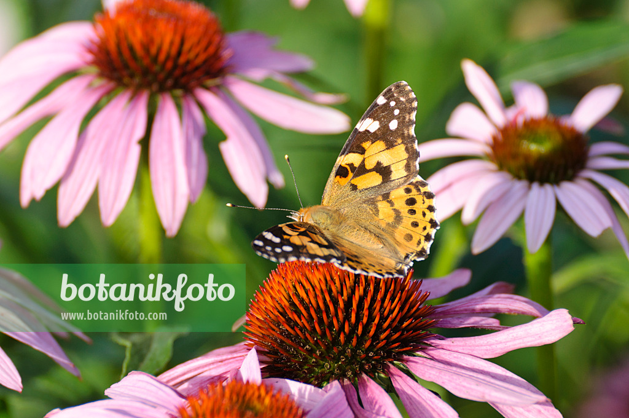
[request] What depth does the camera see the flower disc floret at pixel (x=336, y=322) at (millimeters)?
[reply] 152 mm
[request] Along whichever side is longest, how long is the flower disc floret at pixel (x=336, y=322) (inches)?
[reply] 1.4 in
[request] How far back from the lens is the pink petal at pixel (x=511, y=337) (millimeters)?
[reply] 152 mm
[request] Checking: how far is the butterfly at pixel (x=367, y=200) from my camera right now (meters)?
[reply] 0.180 m
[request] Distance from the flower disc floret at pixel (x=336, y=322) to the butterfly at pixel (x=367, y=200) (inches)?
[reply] 1.4 in
